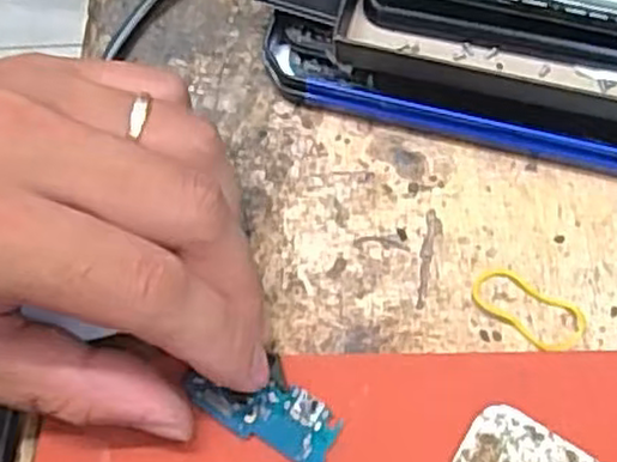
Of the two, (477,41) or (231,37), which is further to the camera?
(231,37)

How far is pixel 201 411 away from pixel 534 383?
9.5 centimetres

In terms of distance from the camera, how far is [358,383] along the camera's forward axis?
0.248m

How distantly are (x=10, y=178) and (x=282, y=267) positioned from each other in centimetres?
9.1

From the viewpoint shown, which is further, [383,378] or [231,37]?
[231,37]

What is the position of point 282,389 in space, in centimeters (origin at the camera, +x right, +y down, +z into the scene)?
(-0.6, 4.4, 24.8)

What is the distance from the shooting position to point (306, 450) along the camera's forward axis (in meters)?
0.245

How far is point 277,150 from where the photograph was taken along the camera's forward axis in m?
0.281

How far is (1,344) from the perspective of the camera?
230 millimetres

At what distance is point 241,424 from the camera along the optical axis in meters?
0.249

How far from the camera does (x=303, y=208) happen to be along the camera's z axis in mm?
273

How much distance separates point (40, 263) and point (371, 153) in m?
0.115

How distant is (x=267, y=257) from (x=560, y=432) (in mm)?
103

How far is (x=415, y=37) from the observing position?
0.263 metres

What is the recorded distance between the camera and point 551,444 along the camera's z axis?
9.21 inches

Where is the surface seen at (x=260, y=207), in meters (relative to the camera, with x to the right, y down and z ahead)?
(-0.015, -0.008, 0.276)

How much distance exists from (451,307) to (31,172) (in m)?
0.126

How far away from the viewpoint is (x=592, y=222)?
25.8 centimetres

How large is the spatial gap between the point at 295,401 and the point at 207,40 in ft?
0.427

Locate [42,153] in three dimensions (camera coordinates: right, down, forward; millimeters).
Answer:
(-63, -20, 211)
